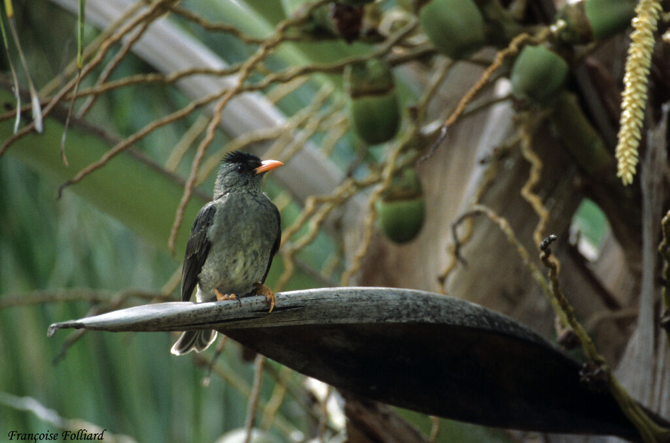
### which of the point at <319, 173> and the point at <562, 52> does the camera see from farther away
point at <319, 173>

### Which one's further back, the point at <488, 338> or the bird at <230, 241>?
bird at <230, 241>

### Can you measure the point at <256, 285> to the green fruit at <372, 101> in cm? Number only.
23.2

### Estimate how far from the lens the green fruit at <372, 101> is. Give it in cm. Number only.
114.3

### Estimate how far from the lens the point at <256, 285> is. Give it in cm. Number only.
115.3

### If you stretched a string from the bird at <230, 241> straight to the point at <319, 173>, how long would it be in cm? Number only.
30.8

